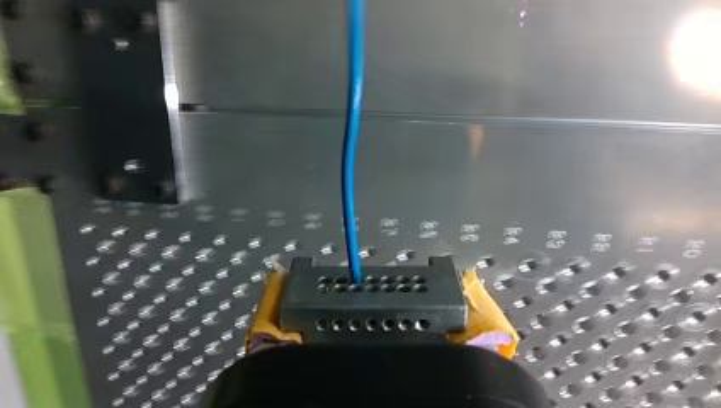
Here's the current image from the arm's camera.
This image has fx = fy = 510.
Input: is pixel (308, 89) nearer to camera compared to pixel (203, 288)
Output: yes
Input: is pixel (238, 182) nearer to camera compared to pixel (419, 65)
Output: no
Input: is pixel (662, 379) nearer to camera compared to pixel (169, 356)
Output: yes
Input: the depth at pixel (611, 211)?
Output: 23.5 cm
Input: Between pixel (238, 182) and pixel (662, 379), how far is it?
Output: 23.7 cm
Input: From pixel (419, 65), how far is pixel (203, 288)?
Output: 17.1 cm
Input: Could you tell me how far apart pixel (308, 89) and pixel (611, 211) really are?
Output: 15.0 cm
